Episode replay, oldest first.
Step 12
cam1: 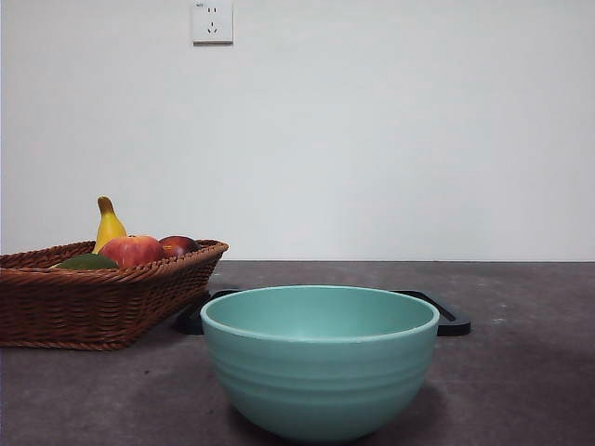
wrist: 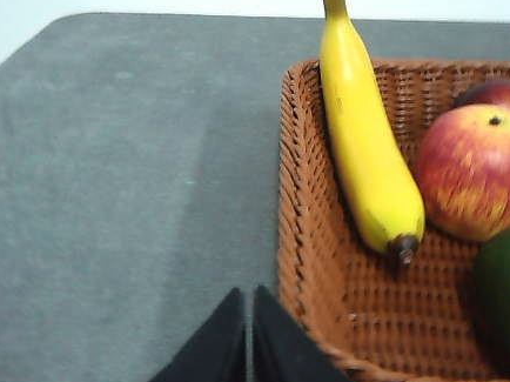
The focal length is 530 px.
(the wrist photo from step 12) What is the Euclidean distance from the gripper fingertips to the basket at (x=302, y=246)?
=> 0.105 metres
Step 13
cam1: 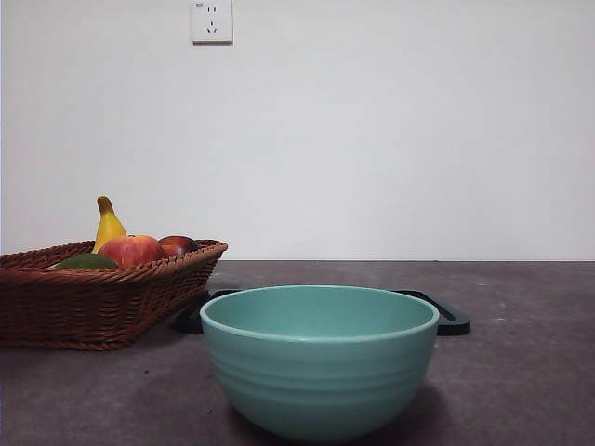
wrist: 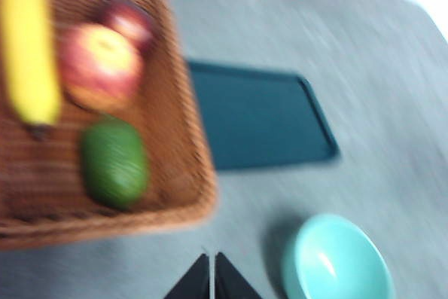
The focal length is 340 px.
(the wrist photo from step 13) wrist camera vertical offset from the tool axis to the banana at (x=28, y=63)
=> up 0.063 metres
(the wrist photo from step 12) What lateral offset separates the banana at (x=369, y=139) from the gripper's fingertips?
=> right 0.071 metres
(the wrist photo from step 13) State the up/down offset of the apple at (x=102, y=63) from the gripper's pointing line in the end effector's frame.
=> up 0.062 metres
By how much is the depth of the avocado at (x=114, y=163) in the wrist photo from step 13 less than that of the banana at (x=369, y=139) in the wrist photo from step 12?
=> 0.047 metres
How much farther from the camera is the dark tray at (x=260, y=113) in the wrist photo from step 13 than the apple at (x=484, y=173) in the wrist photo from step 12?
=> 0.197 metres
